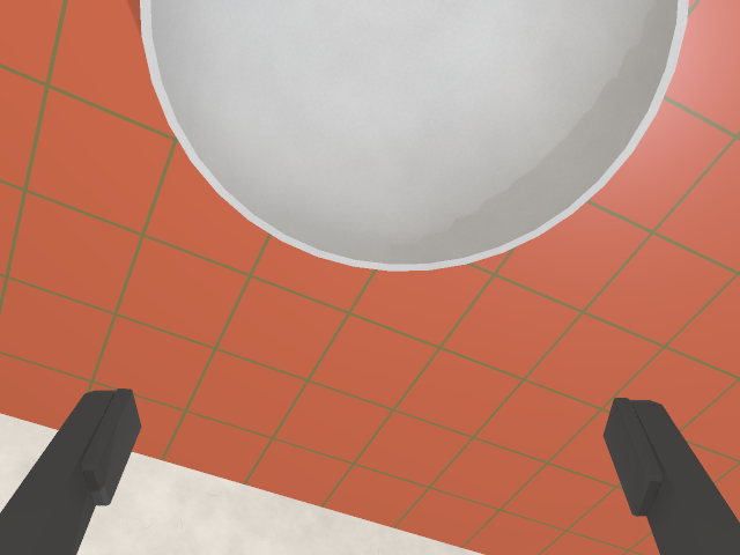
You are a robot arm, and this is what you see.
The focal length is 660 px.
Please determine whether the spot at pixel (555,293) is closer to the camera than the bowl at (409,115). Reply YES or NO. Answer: NO.
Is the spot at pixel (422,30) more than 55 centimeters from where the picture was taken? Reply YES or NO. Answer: NO.
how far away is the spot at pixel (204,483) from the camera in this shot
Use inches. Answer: ~25.5 inches.
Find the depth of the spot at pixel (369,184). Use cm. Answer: ~25.2 centimeters.
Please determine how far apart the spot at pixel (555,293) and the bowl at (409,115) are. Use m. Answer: ~0.113 meters.
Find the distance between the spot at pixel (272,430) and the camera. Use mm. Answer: ~360 millimeters.
